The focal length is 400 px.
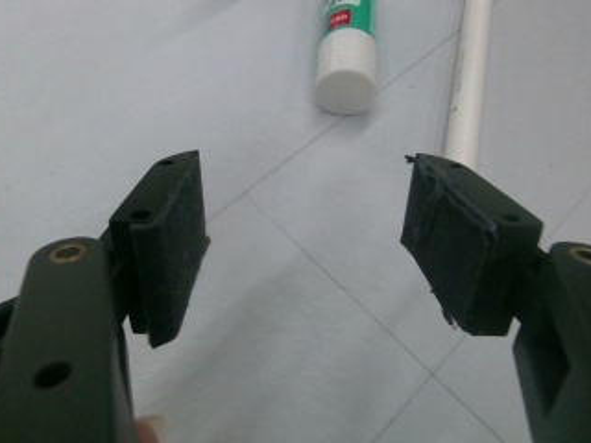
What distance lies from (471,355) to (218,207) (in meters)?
0.102

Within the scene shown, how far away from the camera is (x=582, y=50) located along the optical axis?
19.8cm

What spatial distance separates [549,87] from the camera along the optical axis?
18.7 cm

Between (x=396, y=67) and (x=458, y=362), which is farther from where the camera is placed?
(x=396, y=67)

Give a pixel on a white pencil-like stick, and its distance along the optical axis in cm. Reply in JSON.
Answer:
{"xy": [468, 83], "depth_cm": 17.5}

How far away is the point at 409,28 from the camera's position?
0.207 meters

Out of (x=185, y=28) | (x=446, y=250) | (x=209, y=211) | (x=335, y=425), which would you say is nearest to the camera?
(x=446, y=250)

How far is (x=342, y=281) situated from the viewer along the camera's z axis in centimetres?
14.1

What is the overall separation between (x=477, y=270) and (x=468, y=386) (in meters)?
0.068

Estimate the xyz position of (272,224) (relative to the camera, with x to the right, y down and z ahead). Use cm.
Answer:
(-0.9, 0.1, 15.2)

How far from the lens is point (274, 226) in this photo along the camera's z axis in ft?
0.497

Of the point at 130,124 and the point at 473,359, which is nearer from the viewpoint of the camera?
the point at 473,359

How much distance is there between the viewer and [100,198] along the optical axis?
0.513 ft

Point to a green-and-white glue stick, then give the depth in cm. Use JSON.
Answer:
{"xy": [346, 43], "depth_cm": 16.5}

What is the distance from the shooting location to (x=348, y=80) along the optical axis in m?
0.162

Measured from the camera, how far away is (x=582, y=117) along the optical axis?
0.584 feet

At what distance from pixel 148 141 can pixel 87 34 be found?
0.282 feet

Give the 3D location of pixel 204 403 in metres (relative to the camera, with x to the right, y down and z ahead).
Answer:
(-0.028, 0.056, 0.121)

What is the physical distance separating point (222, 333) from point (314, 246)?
4.5cm
